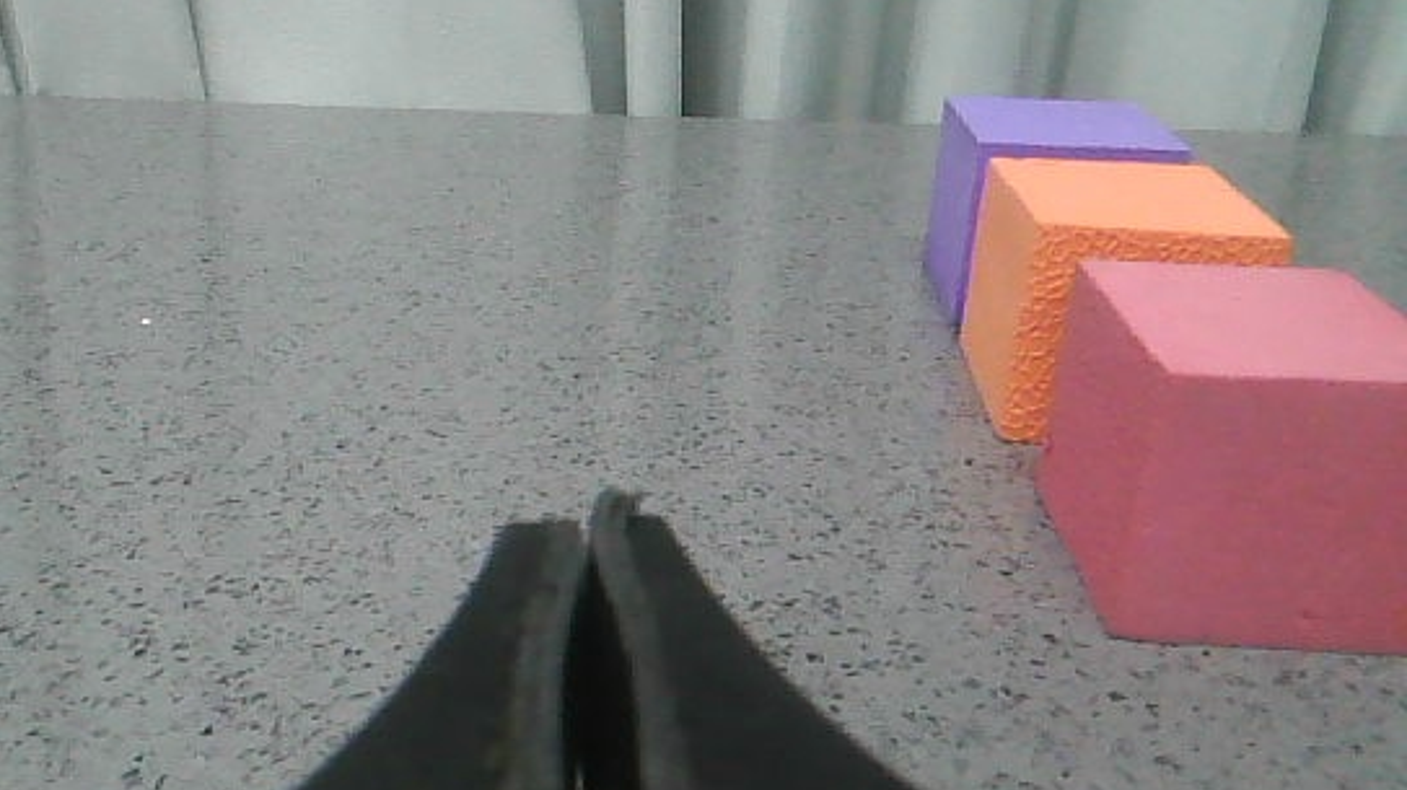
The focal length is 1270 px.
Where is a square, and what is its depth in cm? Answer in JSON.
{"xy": [1226, 454], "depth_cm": 23.4}
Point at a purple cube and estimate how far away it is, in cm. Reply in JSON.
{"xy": [983, 130], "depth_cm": 39.1}
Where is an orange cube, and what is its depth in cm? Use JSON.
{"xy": [1053, 211], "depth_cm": 31.5}
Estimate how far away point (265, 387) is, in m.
0.351
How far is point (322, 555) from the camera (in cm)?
27.6
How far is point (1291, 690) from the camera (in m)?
0.240
